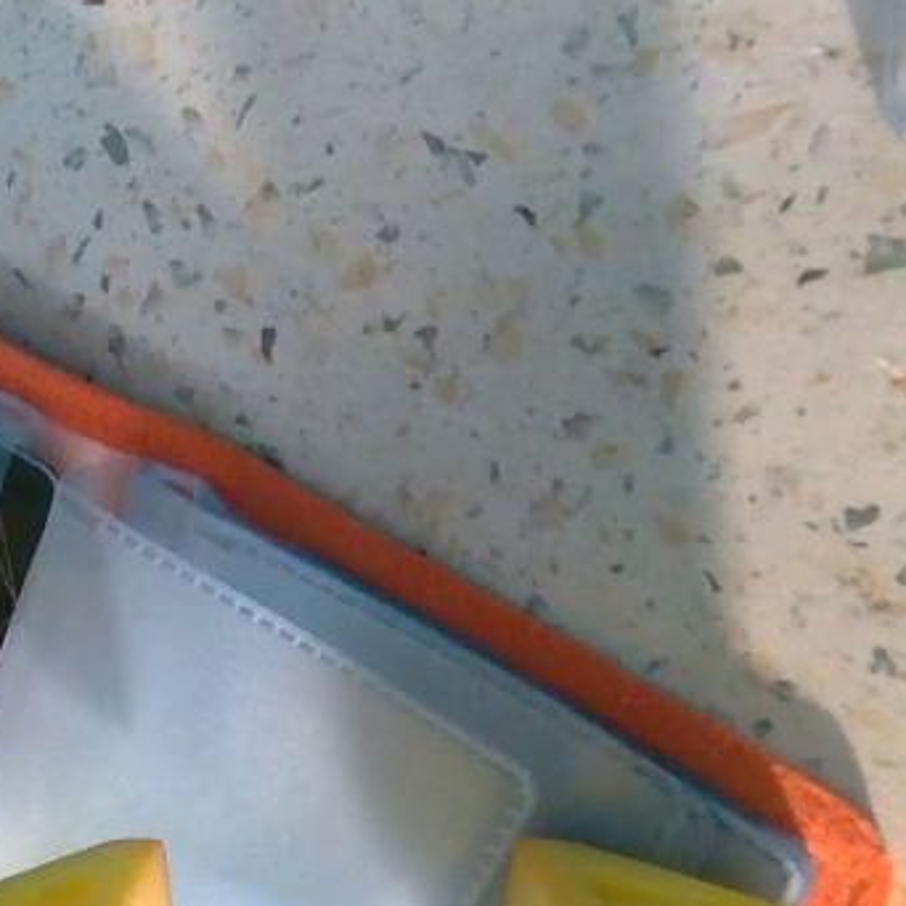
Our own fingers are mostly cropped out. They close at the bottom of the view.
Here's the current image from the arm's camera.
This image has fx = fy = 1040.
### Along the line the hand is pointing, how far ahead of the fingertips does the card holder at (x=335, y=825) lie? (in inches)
Around 0.3 inches.

